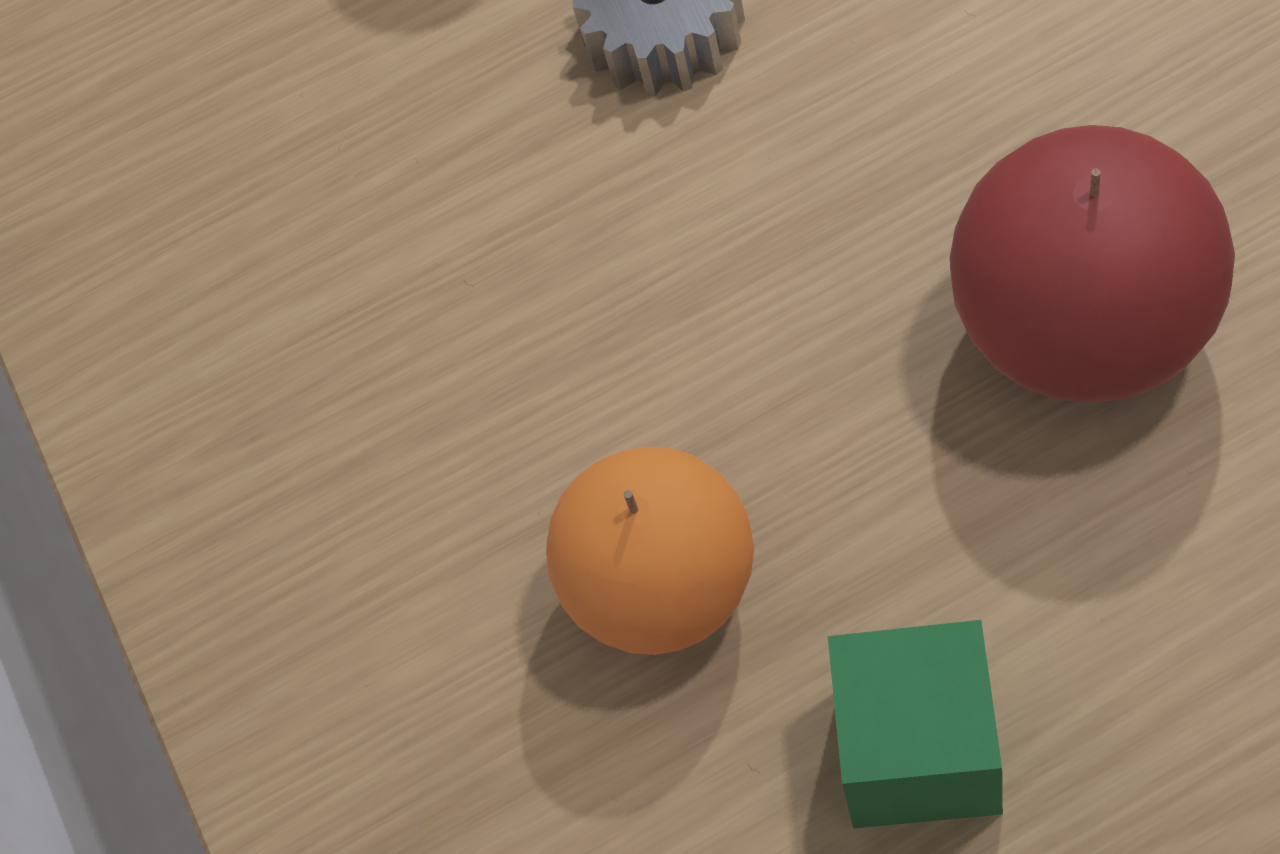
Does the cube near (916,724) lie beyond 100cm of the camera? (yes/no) no
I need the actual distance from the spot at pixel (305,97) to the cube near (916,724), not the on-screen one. The distance is about 33.2cm.
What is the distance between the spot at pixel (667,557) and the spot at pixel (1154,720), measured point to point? It comes to 14.4cm.
